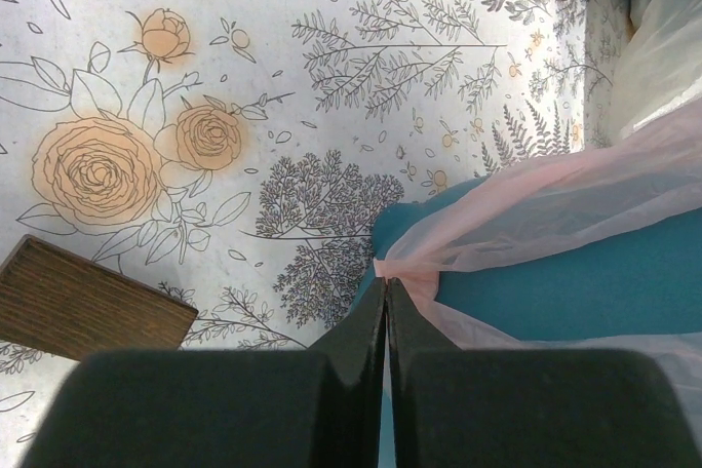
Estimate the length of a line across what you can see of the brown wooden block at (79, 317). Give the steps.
True size ≈ 3.0 cm
Edge pixels: (63, 355), (101, 267)
Apparent size = √((101 − 63)² + (355 − 267)²) = 96 px
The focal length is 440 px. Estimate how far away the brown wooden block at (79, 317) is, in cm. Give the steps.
Distance from the camera = focal length × true size / apparent size = 440 × 3.0 / 96 = 13.8 cm
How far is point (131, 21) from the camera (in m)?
0.157
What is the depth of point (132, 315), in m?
0.153
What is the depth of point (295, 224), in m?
0.210
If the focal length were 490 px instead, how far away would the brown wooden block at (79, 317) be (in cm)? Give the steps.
Distance from the camera = focal length × true size / apparent size = 490 × 3.0 / 96 = 15.3 cm
